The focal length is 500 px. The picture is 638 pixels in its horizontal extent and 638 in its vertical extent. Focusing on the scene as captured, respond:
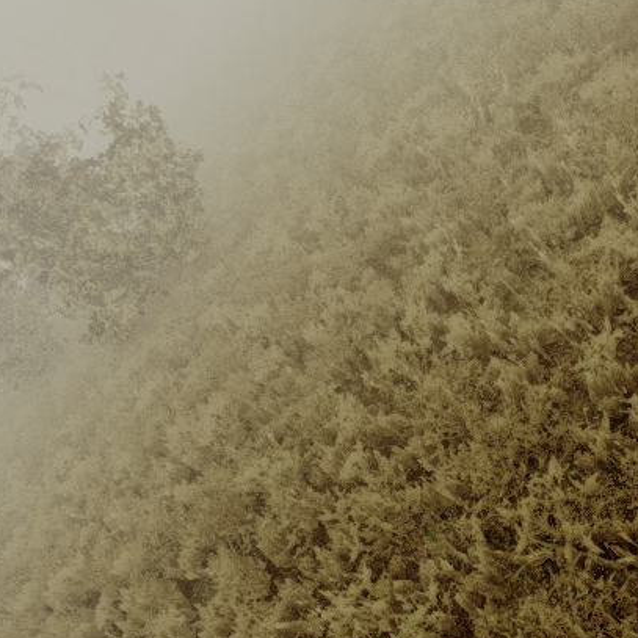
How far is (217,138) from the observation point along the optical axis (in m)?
16.4

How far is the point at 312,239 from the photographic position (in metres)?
8.56

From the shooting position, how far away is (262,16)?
26.5 m

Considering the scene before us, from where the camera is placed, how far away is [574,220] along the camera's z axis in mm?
4969

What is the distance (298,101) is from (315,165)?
381 cm

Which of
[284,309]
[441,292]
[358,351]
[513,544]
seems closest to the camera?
[513,544]

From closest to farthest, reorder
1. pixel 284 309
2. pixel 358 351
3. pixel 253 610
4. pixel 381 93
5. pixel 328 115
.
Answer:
pixel 253 610 < pixel 358 351 < pixel 284 309 < pixel 381 93 < pixel 328 115

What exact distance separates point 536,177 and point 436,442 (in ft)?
10.9

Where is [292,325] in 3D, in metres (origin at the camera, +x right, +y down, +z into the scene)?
(-0.35, 0.11, 6.44)

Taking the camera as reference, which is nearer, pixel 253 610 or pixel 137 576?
pixel 253 610

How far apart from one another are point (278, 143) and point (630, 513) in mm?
10231

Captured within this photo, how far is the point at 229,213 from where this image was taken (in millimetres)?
11604

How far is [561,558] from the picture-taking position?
3.07 metres

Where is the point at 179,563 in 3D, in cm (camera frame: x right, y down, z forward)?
(-150, 263, 502)

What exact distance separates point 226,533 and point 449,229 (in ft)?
13.4

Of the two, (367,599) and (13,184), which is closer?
(367,599)

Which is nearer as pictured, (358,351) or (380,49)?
(358,351)

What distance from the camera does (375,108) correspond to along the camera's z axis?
30.1ft

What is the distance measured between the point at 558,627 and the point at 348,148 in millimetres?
7729

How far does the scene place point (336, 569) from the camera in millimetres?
3796

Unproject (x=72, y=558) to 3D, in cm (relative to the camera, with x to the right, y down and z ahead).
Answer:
(-332, 324, 624)

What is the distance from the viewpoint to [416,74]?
883 cm
